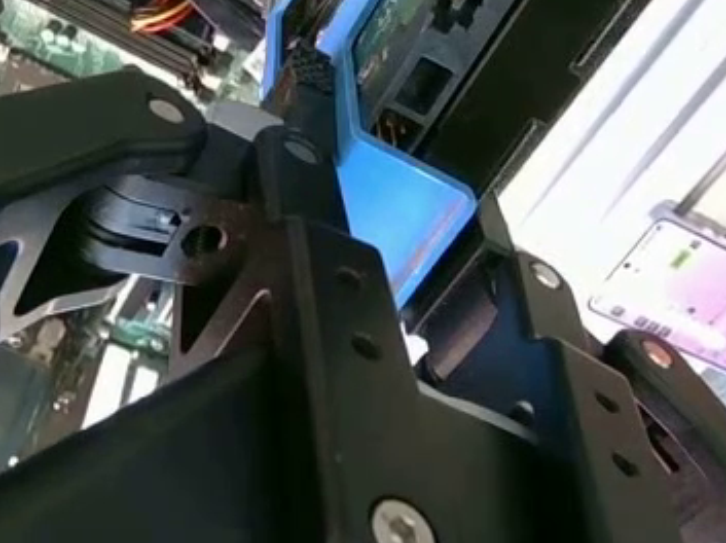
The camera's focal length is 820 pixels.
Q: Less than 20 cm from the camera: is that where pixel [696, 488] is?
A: yes
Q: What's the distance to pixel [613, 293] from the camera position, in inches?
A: 19.9 in from the camera.
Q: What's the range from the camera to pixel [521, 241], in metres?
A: 0.494 m from the camera.
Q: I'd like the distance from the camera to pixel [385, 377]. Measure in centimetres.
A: Roughly 8.0 cm.
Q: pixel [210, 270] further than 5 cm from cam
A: yes
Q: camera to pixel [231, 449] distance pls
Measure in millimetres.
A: Roughly 71 mm.
